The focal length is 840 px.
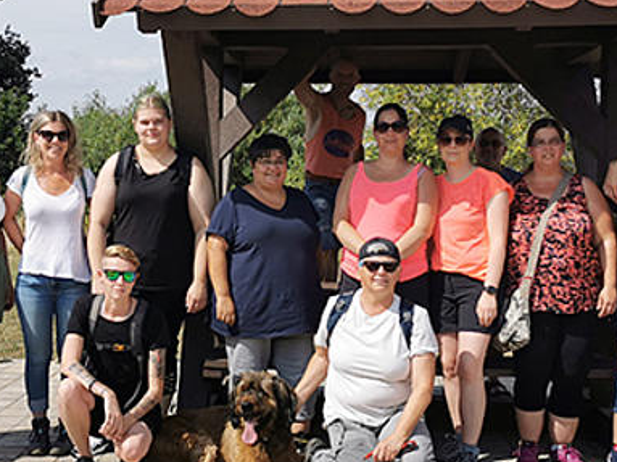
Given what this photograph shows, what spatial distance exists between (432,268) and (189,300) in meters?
1.38

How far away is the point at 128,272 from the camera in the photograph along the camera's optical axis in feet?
13.9

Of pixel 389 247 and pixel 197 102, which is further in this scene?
pixel 197 102

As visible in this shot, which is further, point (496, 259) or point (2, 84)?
point (2, 84)

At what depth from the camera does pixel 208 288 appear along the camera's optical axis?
493 cm

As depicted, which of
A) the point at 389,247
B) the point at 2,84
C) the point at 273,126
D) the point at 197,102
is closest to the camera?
the point at 389,247

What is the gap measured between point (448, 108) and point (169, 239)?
12.5 meters

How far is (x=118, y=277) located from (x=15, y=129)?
28.9 m

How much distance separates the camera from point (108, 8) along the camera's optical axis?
15.7 ft

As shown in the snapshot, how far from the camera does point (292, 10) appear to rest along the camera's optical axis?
4.87 m

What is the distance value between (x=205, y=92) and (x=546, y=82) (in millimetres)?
2110

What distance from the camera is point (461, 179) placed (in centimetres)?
470

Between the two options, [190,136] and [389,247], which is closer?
[389,247]

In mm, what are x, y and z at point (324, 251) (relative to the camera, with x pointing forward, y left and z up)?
(6173, -112, -155)

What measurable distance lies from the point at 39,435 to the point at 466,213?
111 inches

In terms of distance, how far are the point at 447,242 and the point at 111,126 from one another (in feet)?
80.0

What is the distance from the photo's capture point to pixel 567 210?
4.78m

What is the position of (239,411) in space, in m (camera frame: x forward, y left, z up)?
(4.25, 0.35, -0.92)

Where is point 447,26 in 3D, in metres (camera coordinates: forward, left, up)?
(4.91, -0.77, 1.15)

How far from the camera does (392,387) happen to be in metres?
4.23

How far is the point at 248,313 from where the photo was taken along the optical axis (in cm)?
465

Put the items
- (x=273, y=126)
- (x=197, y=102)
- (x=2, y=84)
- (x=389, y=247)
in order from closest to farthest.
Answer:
(x=389, y=247) < (x=197, y=102) < (x=273, y=126) < (x=2, y=84)

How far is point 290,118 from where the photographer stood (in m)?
26.2
